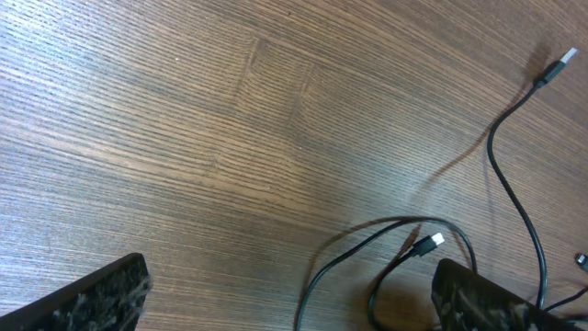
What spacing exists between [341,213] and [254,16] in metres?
0.139

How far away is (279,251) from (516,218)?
219mm

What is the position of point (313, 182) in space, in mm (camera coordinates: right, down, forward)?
(13, 11, 202)

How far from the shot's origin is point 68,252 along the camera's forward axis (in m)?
0.168

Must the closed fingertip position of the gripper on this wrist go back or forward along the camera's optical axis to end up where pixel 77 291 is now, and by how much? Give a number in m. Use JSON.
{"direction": "back", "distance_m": 0.029}

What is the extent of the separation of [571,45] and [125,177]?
1.130 ft

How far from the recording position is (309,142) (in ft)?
0.638

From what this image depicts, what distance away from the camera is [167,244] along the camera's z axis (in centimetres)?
18.3

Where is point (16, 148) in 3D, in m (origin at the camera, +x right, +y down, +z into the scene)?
(-0.142, -0.009, 0.151)

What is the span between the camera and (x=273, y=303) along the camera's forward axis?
0.214 meters

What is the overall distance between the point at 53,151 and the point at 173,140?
60 mm

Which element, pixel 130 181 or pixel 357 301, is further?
pixel 357 301

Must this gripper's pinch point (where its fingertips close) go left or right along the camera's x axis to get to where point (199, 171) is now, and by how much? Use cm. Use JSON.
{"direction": "left", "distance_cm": 5.6}

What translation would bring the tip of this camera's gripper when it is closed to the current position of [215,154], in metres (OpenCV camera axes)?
(-0.047, -0.041, 0.085)

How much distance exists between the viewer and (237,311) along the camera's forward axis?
20.7cm

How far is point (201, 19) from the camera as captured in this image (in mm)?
162

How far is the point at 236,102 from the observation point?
0.579 feet

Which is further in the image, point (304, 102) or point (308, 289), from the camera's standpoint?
point (308, 289)

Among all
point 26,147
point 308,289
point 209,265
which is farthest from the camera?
point 308,289

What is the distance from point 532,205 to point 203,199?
0.285 m

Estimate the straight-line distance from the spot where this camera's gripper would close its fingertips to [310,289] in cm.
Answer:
13.6

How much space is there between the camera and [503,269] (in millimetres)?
276

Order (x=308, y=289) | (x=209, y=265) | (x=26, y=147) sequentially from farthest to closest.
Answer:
(x=308, y=289) → (x=209, y=265) → (x=26, y=147)

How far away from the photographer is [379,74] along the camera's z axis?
0.650ft

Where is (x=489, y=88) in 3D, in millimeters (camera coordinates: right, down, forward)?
(149, -59, 225)

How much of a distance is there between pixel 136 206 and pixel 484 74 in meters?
0.257
